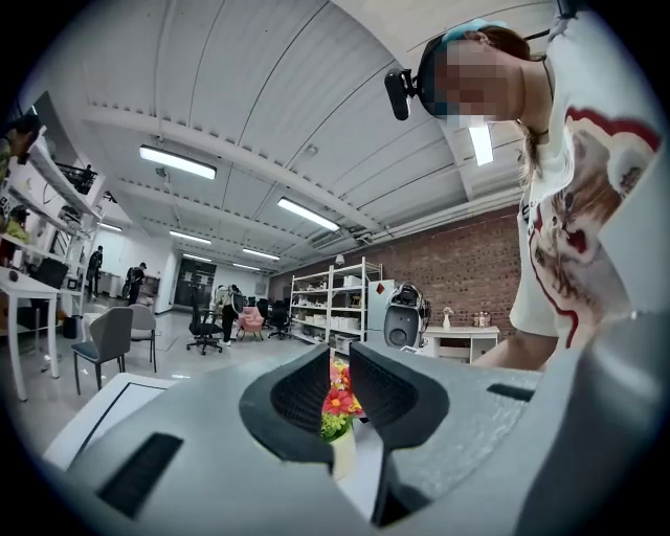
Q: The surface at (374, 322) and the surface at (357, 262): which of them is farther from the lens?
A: surface at (357, 262)
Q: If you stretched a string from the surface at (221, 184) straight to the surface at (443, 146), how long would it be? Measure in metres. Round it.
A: 3.6
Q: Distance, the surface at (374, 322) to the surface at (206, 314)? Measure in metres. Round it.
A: 3.2
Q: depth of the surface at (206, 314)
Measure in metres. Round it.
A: 2.5
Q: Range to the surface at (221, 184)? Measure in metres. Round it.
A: 2.4
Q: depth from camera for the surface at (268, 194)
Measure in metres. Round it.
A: 2.7
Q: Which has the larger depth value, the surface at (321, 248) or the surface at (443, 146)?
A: surface at (321, 248)
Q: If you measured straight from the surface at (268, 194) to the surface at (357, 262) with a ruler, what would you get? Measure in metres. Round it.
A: 2.7
